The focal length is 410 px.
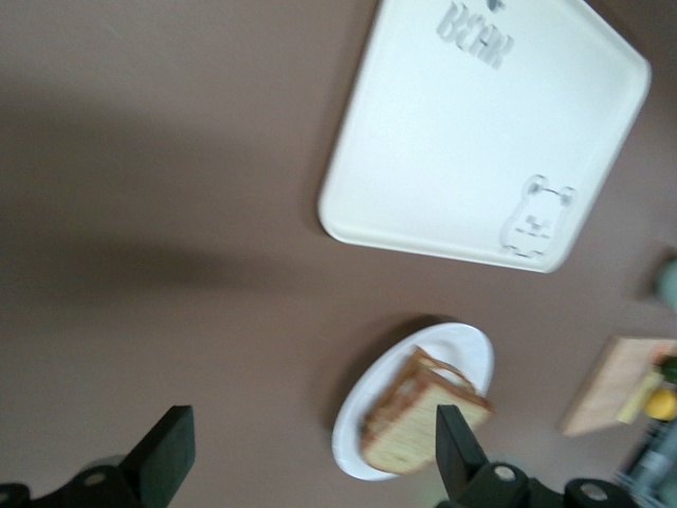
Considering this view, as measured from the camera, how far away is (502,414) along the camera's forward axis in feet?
2.25

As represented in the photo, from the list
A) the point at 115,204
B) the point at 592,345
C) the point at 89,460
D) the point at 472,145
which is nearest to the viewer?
the point at 115,204

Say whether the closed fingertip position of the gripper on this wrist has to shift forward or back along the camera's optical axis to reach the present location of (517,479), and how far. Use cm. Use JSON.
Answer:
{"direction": "back", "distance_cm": 6.4}

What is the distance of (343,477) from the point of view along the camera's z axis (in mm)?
528

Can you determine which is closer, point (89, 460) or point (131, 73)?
point (131, 73)

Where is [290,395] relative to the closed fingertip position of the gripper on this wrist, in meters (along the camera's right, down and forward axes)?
(-0.042, 0.076, 0.250)

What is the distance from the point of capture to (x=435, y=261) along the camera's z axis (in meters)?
0.44

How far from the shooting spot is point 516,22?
1.162ft

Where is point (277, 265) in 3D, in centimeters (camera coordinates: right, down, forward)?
(-5.3, 0.5, 34.2)

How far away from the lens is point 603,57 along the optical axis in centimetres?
42.7

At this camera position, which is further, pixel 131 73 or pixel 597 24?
pixel 597 24

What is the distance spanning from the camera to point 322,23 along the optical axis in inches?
10.97

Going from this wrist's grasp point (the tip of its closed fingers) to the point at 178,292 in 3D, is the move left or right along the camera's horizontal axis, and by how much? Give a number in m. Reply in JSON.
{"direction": "left", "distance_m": 0.113}

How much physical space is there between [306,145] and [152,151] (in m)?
0.11

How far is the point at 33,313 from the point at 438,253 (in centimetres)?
34.6

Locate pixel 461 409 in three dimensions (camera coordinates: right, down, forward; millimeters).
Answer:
(133, 167, 455)

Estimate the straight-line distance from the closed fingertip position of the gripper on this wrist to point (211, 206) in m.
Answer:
0.18

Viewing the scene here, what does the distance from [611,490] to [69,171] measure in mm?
289

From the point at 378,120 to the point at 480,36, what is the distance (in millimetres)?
117

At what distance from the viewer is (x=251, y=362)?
0.37 metres

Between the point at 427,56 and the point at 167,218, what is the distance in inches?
9.27

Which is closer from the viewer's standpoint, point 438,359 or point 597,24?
point 597,24

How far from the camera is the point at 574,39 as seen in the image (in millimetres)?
397

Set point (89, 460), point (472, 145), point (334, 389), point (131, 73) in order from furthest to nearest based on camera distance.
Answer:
point (334, 389)
point (472, 145)
point (89, 460)
point (131, 73)

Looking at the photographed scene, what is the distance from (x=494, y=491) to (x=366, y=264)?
0.980 ft

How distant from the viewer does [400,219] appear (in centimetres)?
38.4

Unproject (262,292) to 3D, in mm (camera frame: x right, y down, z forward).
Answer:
(-67, 28, 346)
